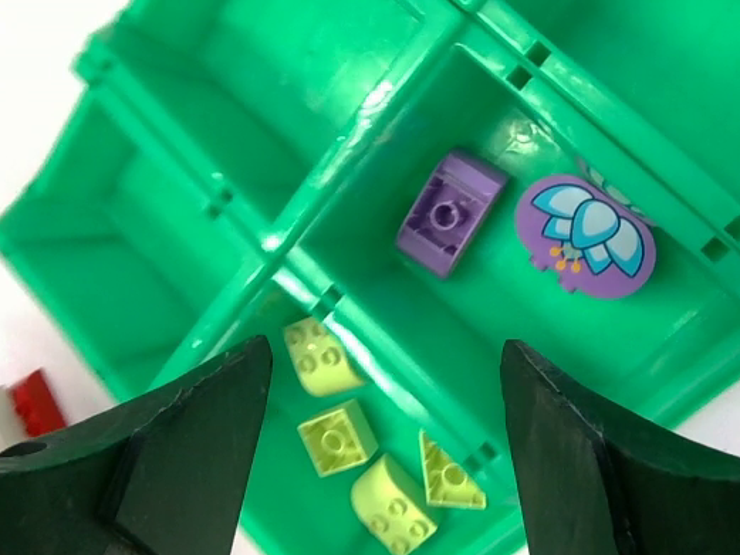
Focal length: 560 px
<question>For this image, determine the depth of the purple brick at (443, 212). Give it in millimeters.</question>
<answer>about 273 mm</answer>
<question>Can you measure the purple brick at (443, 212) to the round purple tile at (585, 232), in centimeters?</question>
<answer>about 6.9 cm</answer>
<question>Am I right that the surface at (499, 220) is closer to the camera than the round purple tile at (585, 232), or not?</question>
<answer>no</answer>
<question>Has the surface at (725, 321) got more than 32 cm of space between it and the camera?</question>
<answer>no</answer>
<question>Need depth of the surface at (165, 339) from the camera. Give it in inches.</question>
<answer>about 12.8 in</answer>
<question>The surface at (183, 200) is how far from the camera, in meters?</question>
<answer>about 0.351 m</answer>
